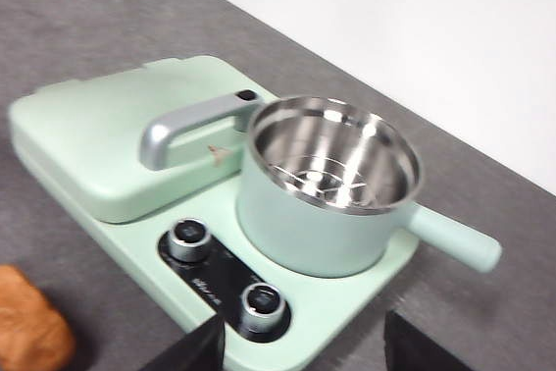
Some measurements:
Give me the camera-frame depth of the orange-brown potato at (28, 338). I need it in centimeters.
Around 30.6 cm
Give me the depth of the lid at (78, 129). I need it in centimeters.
Around 39.8 cm
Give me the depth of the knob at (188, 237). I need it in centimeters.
Around 35.8 cm
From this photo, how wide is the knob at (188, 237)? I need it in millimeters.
Around 33 mm
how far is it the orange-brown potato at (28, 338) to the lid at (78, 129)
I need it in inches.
Around 7.4 in
